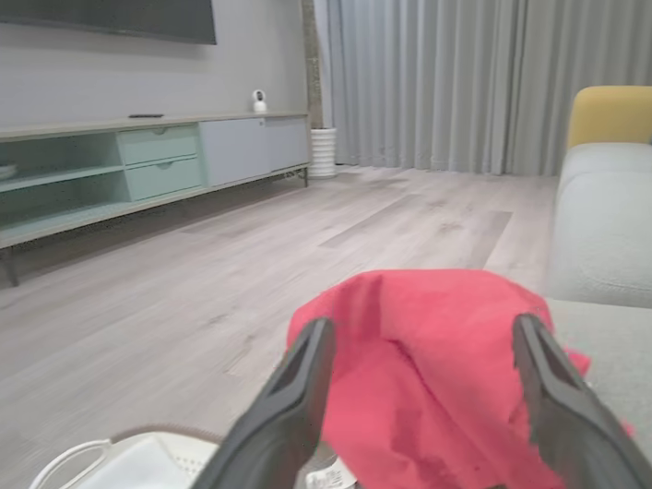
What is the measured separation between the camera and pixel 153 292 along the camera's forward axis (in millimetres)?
1628

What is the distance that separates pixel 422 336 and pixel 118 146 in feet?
6.826

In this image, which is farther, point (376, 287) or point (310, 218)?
point (310, 218)

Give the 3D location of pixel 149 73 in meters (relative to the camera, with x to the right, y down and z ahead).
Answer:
(-0.885, -0.874, 2.627)

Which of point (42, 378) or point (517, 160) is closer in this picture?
point (42, 378)

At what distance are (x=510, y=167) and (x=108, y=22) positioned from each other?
2860 millimetres

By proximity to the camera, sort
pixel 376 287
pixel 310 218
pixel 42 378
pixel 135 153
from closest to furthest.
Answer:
pixel 376 287
pixel 42 378
pixel 135 153
pixel 310 218

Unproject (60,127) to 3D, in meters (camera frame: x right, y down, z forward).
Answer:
(-0.947, -0.416, 1.882)

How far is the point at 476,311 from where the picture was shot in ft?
0.799

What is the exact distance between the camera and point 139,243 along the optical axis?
7.192ft

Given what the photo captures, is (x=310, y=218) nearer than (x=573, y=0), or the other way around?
(x=310, y=218)

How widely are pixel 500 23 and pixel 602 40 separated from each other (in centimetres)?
77.7

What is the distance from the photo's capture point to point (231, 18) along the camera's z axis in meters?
3.111

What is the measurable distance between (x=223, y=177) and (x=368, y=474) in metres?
2.442

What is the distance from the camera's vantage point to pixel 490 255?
1749 mm

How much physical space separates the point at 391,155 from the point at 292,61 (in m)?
1.110

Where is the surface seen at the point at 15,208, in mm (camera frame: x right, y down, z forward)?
(-1205, -135, 2038)

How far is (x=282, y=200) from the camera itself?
2941 mm

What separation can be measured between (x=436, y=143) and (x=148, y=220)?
95.51 inches

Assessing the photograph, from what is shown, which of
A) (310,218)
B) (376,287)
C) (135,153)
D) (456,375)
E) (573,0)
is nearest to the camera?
(456,375)

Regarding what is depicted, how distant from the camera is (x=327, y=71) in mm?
4168

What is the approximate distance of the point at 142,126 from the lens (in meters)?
2.153

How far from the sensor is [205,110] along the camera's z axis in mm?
2979
